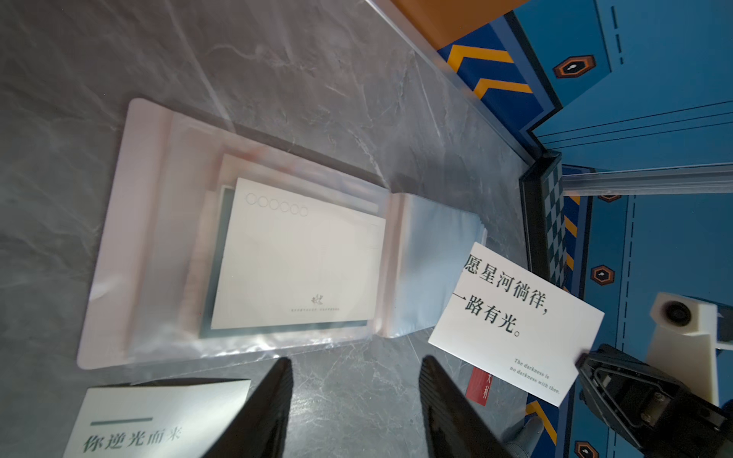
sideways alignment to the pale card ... 0.05 metres left
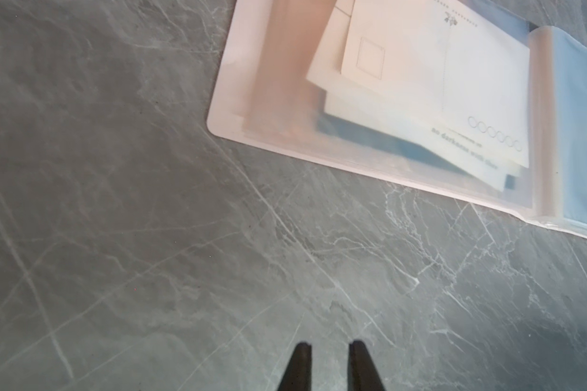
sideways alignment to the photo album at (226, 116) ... 0.05 metres left
